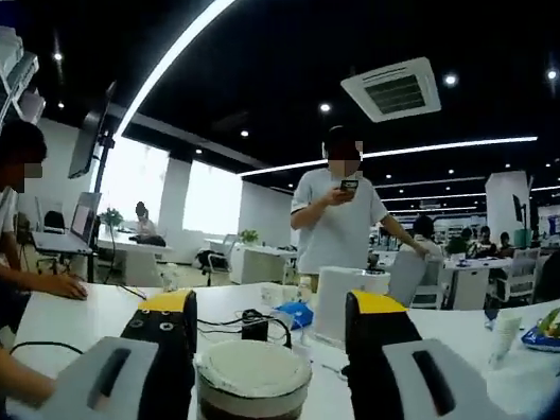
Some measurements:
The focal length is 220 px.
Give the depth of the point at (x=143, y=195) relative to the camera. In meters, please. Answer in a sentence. From the viewpoint of this photo, the point at (x=143, y=195) is 3.915 m away.
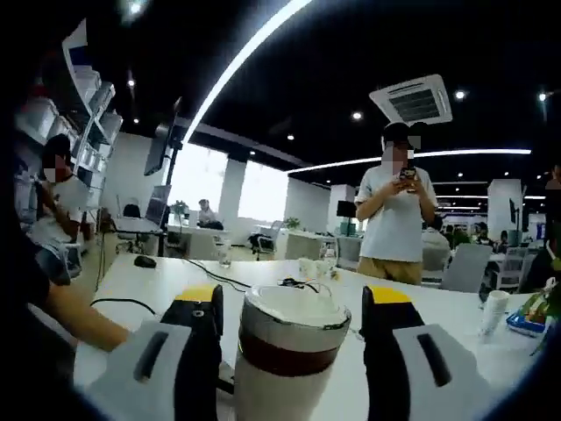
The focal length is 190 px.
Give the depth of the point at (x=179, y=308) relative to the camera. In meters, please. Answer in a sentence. From the viewpoint of this photo, the point at (x=179, y=308) is 0.067 m away.
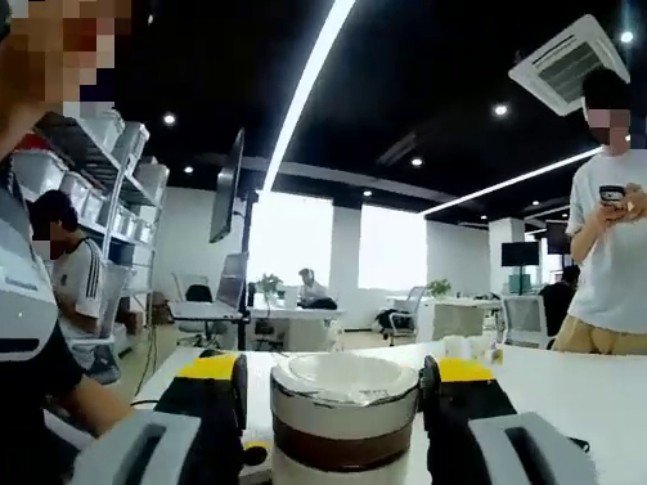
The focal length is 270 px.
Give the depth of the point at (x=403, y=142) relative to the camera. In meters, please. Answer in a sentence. From the viewpoint of this photo, the point at (x=403, y=142) is 3.364 m away.
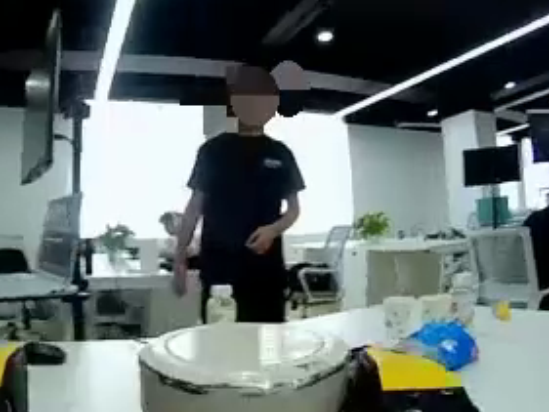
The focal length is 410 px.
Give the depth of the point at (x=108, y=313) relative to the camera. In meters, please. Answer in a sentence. From the viewpoint of this photo, the point at (x=108, y=313) is 3.228 m away.
